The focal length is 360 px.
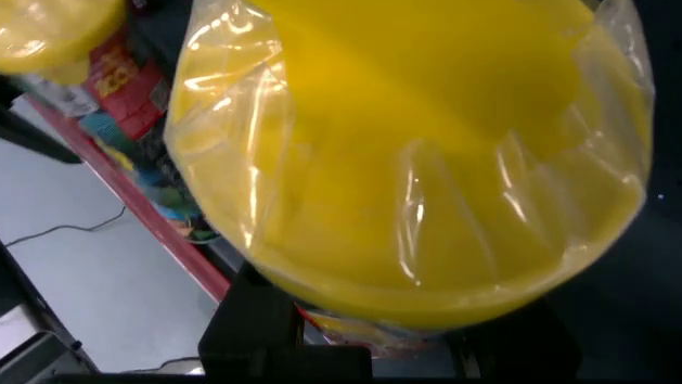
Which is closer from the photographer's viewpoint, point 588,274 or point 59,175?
point 588,274

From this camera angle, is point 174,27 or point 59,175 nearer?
point 174,27

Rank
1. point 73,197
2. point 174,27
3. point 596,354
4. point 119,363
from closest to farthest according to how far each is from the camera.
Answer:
1. point 596,354
2. point 174,27
3. point 119,363
4. point 73,197

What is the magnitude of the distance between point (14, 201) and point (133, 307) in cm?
72.5

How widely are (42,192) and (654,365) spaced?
183.0 centimetres

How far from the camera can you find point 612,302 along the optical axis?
0.277 meters

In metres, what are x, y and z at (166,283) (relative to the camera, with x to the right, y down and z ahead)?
(-0.599, 0.315, 1.221)

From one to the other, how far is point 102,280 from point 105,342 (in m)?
0.215

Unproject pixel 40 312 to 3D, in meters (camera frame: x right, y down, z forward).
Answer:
(-0.384, 0.155, 0.453)

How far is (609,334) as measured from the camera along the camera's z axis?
0.265m

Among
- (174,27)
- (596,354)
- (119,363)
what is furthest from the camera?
(119,363)

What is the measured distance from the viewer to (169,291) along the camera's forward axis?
120.9 cm

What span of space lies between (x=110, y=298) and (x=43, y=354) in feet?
3.028

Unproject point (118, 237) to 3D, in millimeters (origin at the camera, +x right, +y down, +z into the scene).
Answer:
(-827, 168, 1321)

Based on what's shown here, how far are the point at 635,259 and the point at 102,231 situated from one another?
5.087 feet

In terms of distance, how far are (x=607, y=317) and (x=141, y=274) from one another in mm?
1343

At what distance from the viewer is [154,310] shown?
118.9cm

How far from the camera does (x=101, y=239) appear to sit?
1.325m

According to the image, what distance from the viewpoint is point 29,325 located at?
1.432 feet

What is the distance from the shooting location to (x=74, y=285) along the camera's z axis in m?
1.261

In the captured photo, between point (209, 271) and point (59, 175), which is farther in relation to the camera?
point (59, 175)

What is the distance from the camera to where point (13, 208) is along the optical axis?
4.582 ft

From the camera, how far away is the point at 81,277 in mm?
1270
